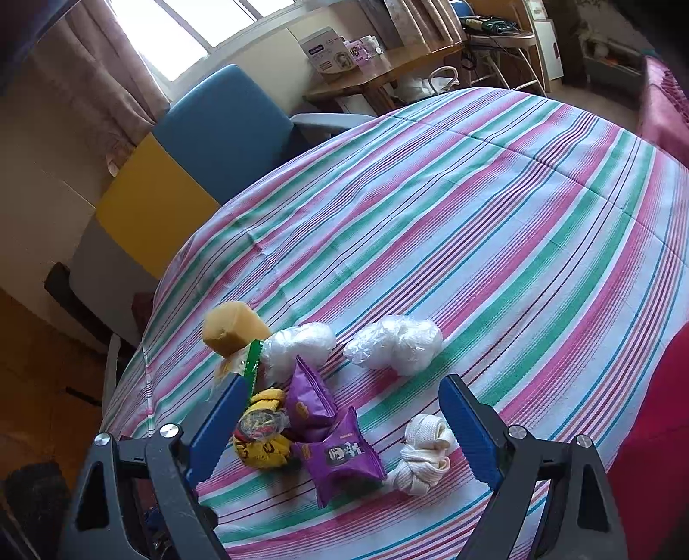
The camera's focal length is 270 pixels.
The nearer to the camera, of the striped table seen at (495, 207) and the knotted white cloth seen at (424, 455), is the knotted white cloth.
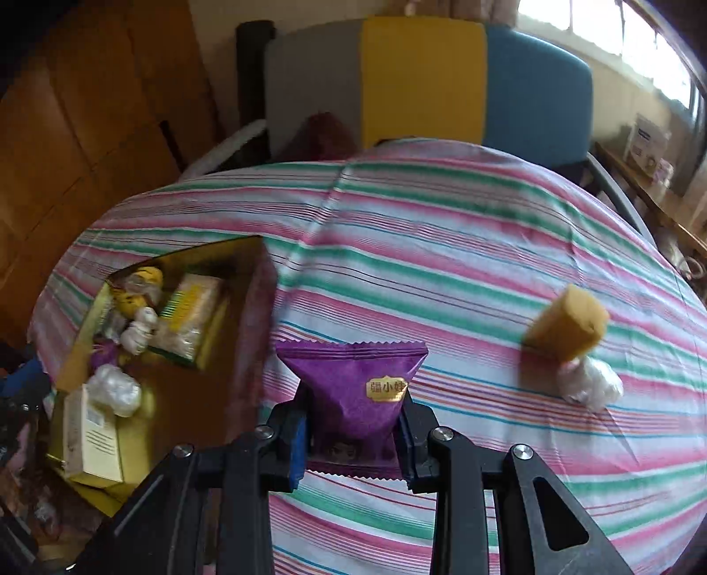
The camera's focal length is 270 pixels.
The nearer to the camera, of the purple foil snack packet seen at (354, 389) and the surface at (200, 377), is the purple foil snack packet seen at (354, 389).
